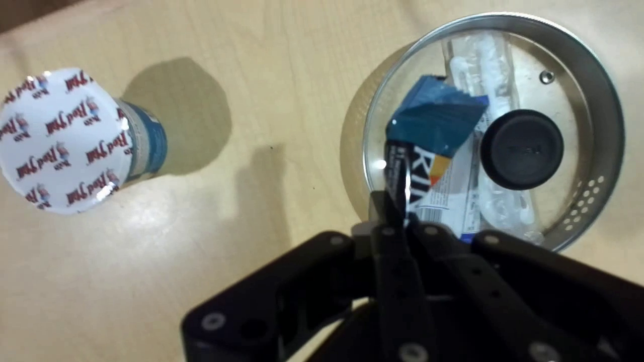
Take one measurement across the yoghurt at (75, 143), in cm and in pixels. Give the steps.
True span ≈ 9.7 cm
Edges: (35, 207), (108, 93)
Apparent span = √((108 - 35)² + (207 - 93)²) = 135 px
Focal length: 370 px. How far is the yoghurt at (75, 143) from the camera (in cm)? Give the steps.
Depth = focal length × true span / apparent span = 370 × 9.7 / 135 = 26.6 cm
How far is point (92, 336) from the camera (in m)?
0.36
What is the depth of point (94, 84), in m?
0.25
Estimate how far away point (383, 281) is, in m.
0.09
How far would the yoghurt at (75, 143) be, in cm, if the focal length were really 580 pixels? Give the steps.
Depth = focal length × true span / apparent span = 580 × 9.7 / 135 = 41.7 cm
